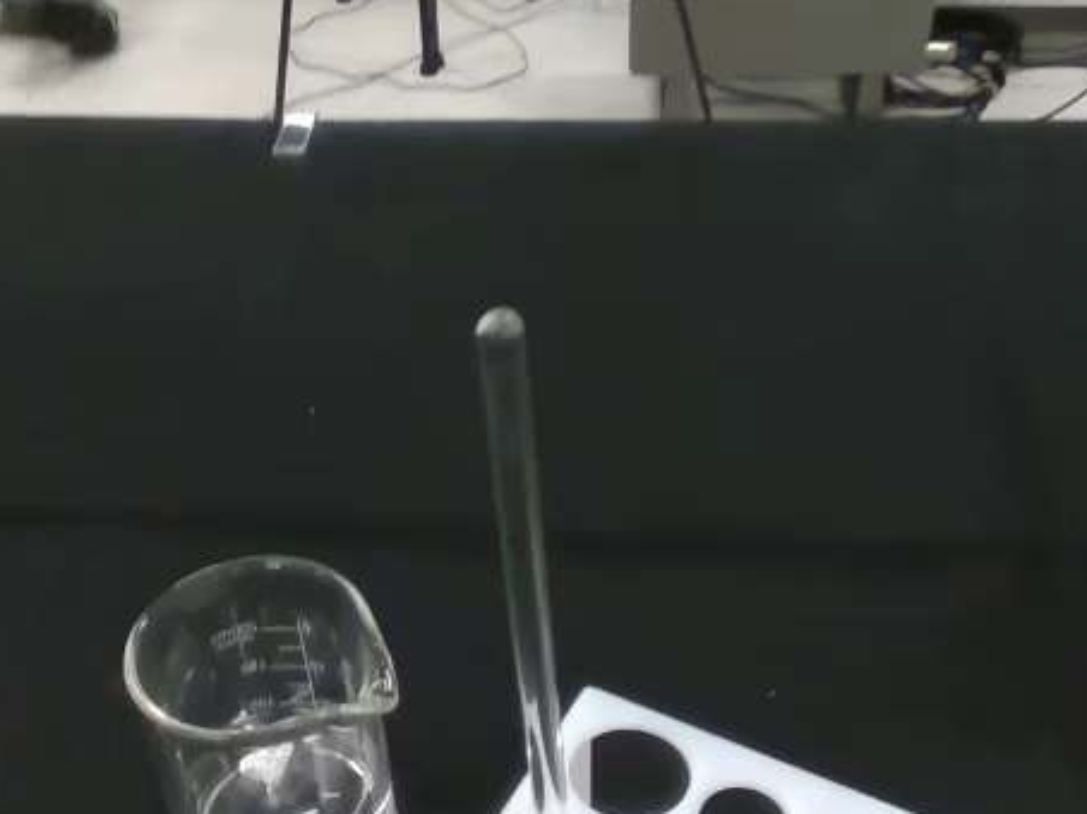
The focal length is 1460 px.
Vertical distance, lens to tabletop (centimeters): 39
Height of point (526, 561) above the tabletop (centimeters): 18
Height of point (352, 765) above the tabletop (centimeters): 6
